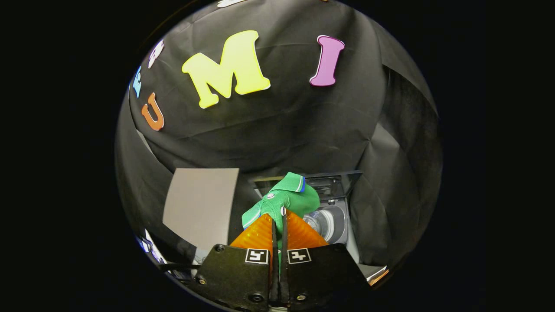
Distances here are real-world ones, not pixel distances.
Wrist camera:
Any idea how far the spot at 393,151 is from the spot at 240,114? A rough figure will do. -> Somewhere around 781 millimetres.
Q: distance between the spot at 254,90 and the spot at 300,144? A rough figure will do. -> roughly 421 millimetres
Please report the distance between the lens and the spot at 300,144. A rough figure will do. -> Looks like 778 millimetres.
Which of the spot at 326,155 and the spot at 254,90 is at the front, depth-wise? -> Going with the spot at 254,90.
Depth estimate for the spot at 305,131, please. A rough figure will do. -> The depth is 703 millimetres.
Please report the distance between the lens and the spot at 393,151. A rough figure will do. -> It's 537 millimetres away.
